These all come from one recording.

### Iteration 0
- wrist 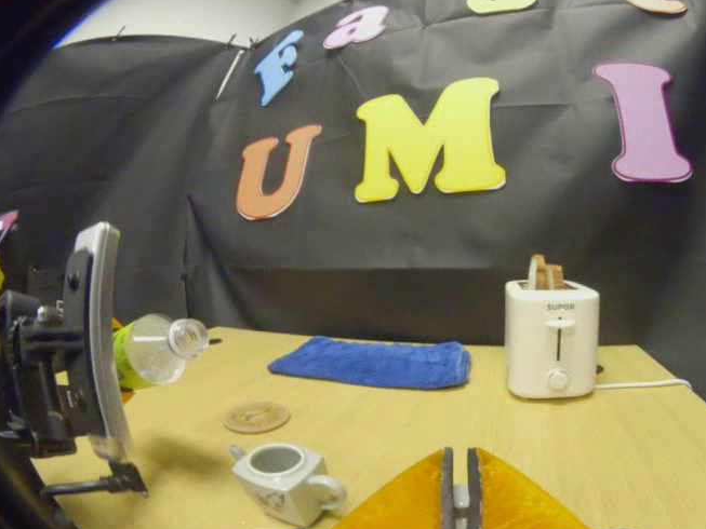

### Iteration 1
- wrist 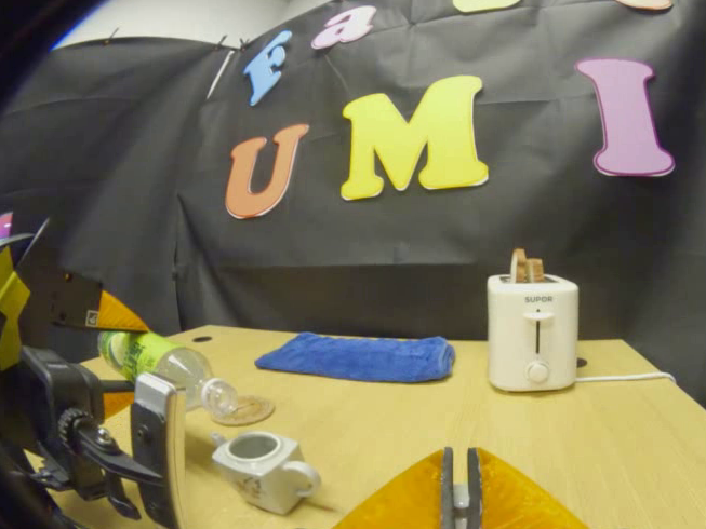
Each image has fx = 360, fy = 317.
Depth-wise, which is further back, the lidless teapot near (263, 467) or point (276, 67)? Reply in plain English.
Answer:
Of the lidless teapot near (263, 467) and point (276, 67), the more distant from the viewpoint is point (276, 67).
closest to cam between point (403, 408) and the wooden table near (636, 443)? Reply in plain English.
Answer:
For point (403, 408) versus the wooden table near (636, 443), closer to the camera is the wooden table near (636, 443).
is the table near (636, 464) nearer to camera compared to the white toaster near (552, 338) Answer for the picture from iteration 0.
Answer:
yes
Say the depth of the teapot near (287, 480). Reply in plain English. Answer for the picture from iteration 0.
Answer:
The camera sees the teapot near (287, 480) at a depth of 18.9 centimetres.
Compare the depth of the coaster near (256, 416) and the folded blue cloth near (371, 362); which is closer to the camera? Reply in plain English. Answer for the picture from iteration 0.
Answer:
Of the coaster near (256, 416) and the folded blue cloth near (371, 362), nearest the camera position is the coaster.
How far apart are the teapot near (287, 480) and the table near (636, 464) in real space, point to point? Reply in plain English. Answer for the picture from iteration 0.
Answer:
The table near (636, 464) lies at a distance from the teapot near (287, 480) of about 30.3 centimetres.
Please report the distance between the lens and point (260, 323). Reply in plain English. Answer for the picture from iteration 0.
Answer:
Point (260, 323) has a depth from the camera of 100.1 centimetres.
